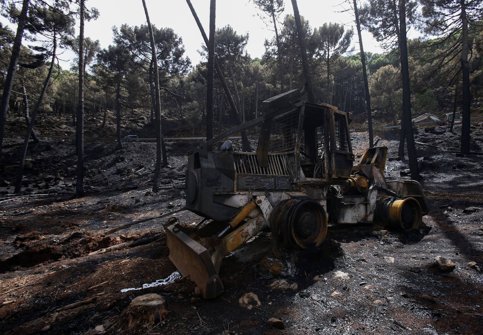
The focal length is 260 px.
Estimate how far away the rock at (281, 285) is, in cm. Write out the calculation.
Opposite edges: (268, 285), (298, 287)
True span ≈ 37.7 cm
Span in the image = √((298 − 268)² + (287 − 285)²) = 30 px
Depth = focal length × true span ÷ span in the image = 260 × 37.7 ÷ 30 = 326.7 cm
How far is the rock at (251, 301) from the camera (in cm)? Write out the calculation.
Opposite edges: (239, 304), (258, 298)
True span ≈ 23.1 cm
Span in the image = √((258 − 239)² + (304 − 298)²) = 20 px
Depth = focal length × true span ÷ span in the image = 260 × 23.1 ÷ 20 = 300.3 cm
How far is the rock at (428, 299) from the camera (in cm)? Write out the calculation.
Opposite edges: (418, 295), (436, 301)
True span ≈ 20.5 cm
Span in the image = √((436 − 418)² + (301 − 295)²) = 19 px
Depth = focal length × true span ÷ span in the image = 260 × 20.5 ÷ 19 = 280.5 cm
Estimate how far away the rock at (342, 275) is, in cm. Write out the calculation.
Opposite edges: (333, 274), (348, 276)
True span ≈ 20.8 cm
Span in the image = √((348 − 333)² + (276 − 274)²) = 15 px
Depth = focal length × true span ÷ span in the image = 260 × 20.8 ÷ 15 = 360.5 cm
